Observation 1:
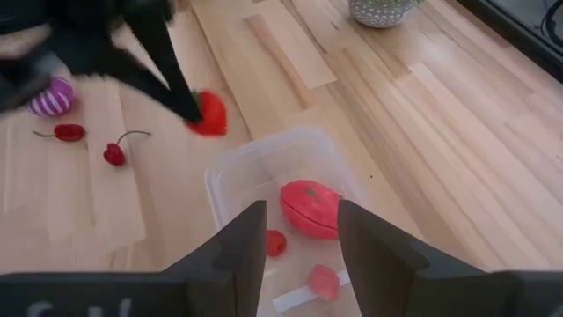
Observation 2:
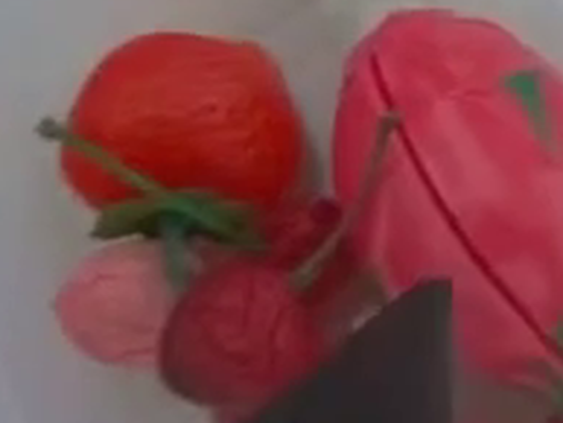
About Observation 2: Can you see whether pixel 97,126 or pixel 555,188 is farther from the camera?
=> Pixel 97,126.
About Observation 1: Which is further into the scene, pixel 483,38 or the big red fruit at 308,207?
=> Pixel 483,38.
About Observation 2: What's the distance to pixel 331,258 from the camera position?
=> 15.4 cm.
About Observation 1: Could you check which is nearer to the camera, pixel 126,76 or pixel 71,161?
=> Pixel 126,76.
